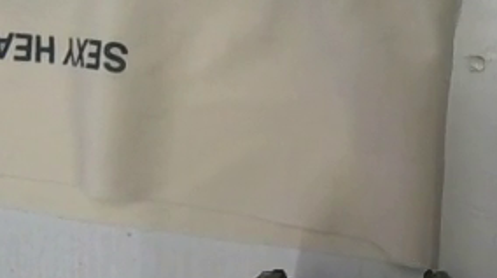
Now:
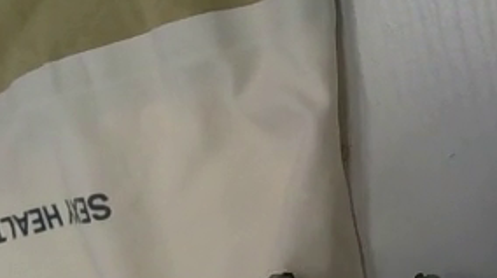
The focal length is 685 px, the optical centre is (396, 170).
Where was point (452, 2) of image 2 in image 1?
out of view
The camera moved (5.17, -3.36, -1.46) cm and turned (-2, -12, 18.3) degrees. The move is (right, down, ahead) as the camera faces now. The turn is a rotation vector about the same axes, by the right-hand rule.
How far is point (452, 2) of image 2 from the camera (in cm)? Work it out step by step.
Same point in image 1: out of view, so can't triangulate
Estimated depth ≈ 14.4 cm
